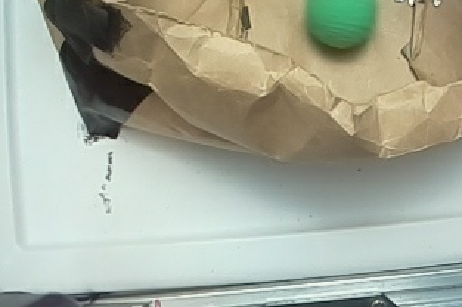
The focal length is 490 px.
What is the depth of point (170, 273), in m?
0.28
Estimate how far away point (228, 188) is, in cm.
28.7
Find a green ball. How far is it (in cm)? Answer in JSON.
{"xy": [341, 0], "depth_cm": 26.7}
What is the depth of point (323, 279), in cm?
28.3
